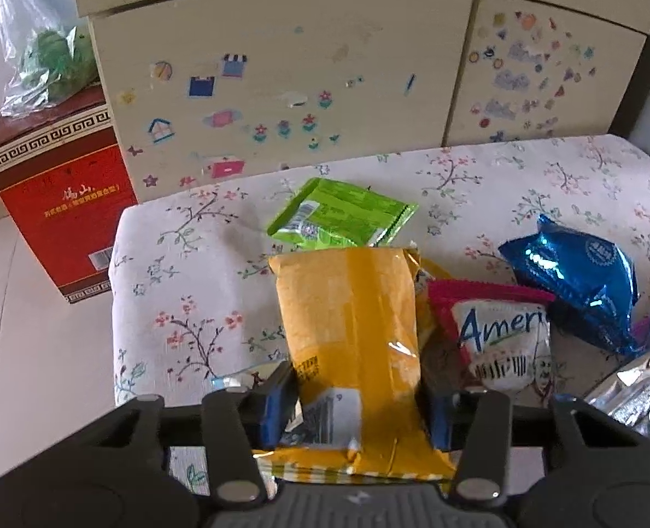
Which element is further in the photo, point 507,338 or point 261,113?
point 261,113

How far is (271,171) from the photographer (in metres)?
0.317

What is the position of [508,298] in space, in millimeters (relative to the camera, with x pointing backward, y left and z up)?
(-187, -90, -17)

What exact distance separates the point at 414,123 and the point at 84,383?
0.520 meters

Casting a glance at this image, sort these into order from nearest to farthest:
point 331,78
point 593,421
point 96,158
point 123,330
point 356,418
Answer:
1. point 593,421
2. point 356,418
3. point 123,330
4. point 331,78
5. point 96,158

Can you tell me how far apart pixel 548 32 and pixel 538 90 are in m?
0.063

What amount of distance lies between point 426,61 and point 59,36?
41.4cm

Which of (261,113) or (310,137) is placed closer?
(261,113)

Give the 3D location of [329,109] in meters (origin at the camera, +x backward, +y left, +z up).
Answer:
(-0.290, -0.002, 0.115)

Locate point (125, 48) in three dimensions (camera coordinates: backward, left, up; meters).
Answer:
(-0.206, 0.127, 0.134)

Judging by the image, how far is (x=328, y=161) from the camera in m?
0.326

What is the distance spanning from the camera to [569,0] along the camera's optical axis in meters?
0.257

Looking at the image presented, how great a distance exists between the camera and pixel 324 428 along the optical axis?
0.113 metres

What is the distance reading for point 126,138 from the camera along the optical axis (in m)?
0.253

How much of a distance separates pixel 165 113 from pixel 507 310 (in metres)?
0.243

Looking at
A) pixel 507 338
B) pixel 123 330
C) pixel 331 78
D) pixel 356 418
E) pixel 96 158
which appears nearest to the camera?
pixel 356 418

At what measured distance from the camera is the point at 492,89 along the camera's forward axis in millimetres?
317

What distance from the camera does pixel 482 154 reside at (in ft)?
1.129

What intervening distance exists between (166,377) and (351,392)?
0.407 ft

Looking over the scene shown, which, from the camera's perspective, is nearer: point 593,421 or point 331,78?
point 593,421

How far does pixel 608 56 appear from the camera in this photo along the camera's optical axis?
314 mm

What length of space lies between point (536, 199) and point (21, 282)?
781mm

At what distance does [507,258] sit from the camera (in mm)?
208
